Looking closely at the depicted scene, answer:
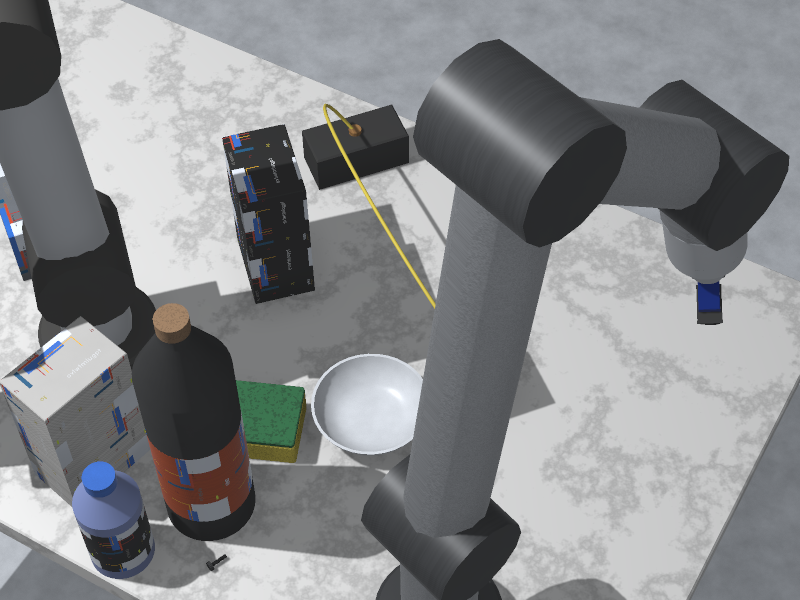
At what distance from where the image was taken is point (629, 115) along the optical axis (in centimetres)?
103.9

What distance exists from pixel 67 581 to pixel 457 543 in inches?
51.60

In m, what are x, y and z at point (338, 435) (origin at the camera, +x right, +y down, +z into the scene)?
(-0.062, 0.137, 1.571)

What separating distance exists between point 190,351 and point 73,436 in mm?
208

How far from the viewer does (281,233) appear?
1.598 m

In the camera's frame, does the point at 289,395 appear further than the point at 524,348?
Yes

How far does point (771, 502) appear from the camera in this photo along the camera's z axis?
8.115ft

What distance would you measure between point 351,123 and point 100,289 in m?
0.405

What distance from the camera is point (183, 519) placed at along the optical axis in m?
1.486

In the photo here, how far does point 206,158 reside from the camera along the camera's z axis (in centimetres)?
180.6

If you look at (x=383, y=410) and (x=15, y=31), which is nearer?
(x=15, y=31)

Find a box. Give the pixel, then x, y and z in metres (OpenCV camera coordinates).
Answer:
(270,212), at (-0.131, -0.088, 1.567)

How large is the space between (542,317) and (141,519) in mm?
489

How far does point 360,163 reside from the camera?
5.790ft

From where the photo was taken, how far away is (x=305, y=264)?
5.411ft

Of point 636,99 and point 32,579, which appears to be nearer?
point 32,579

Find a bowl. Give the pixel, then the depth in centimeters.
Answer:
(367, 404), 159.9 centimeters

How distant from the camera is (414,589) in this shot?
4.383 feet

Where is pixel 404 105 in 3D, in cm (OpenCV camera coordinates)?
(0.9, -37.5, 299.4)
